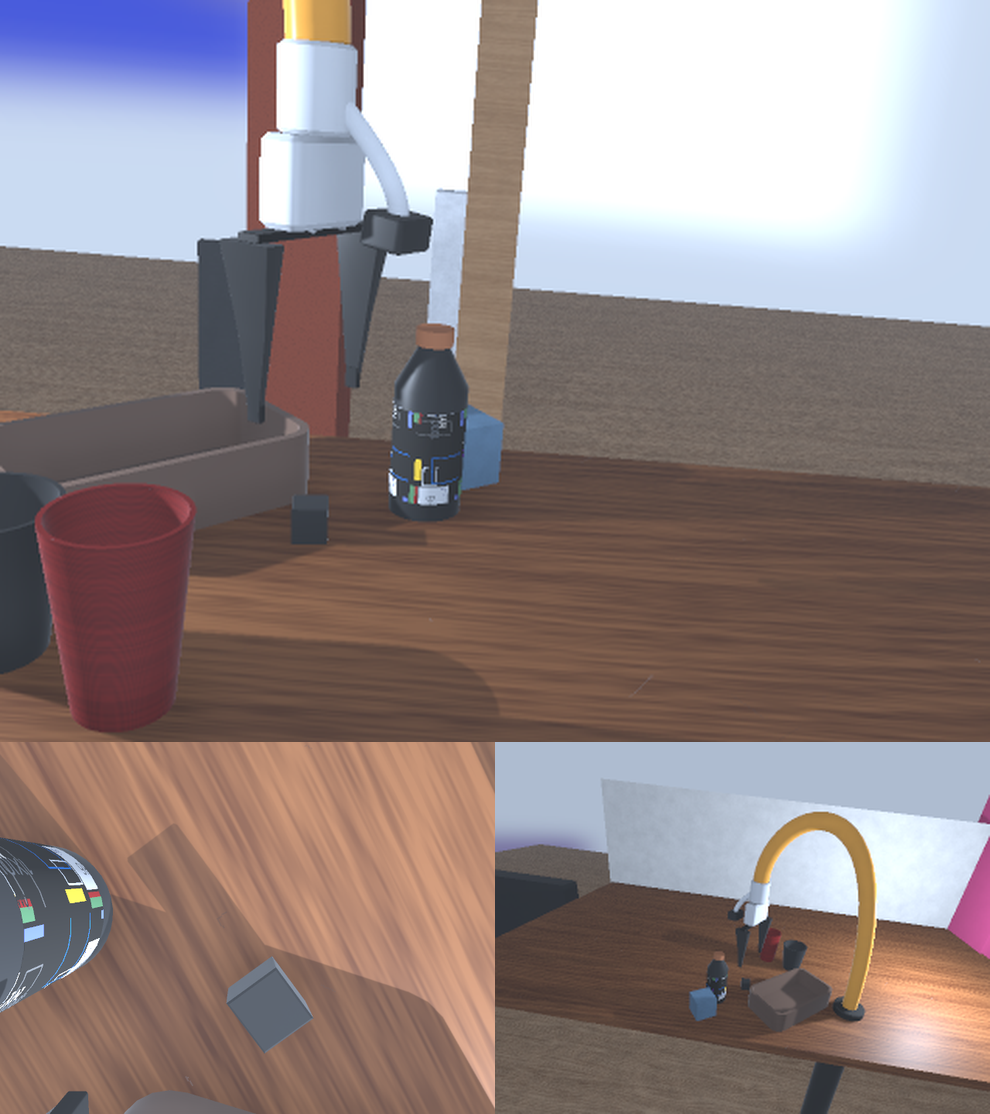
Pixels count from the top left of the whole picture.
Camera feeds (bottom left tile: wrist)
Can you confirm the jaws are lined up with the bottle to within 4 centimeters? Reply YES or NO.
NO.
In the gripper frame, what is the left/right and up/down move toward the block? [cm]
left 0.6 and up 0.5
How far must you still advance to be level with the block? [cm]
7.7
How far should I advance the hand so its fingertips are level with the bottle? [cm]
0.6
